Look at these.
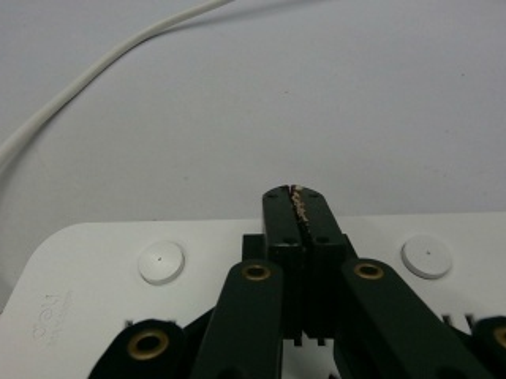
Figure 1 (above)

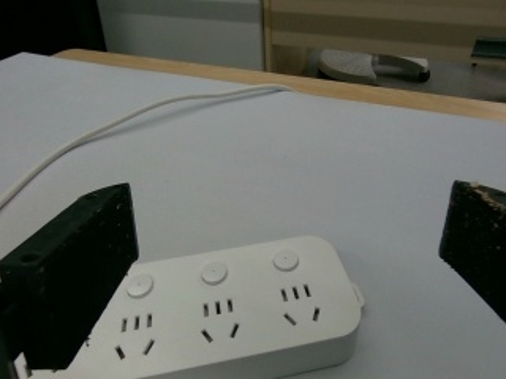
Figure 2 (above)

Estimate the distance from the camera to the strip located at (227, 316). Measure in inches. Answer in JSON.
{"result_in": 6.9}
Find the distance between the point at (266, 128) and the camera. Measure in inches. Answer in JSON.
{"result_in": 15.2}
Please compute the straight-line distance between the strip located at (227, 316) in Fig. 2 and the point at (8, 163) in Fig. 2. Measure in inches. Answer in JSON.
{"result_in": 12.2}
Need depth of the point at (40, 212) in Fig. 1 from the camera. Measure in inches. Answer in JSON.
{"result_in": 6.4}
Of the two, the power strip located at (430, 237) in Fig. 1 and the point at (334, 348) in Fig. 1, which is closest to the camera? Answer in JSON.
{"result": "point at (334, 348) in Fig. 1"}
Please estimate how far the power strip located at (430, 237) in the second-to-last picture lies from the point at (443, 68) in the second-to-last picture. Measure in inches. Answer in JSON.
{"result_in": 6.5}
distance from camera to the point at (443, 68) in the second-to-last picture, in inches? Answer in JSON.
{"result_in": 8.8}
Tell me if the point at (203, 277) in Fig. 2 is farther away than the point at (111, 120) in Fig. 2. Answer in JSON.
{"result": false}
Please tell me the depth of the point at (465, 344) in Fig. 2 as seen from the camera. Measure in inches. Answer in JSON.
{"result_in": 7.3}
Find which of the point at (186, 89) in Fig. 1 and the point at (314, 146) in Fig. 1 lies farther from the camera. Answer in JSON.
{"result": "point at (186, 89) in Fig. 1"}
